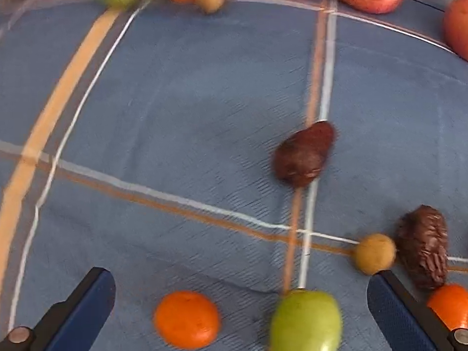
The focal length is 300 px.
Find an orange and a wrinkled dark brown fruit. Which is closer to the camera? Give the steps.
Orange: pixel (184, 316), depth ≈ 14.7 cm
Wrinkled dark brown fruit: pixel (300, 157), depth ≈ 17.8 cm
Compare the depths: 14.7 < 17.8
Answer: orange
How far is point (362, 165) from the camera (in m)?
0.20
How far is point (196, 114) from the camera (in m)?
0.22
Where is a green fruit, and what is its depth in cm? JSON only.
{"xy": [306, 327], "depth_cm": 13.9}
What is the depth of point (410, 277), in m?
0.17
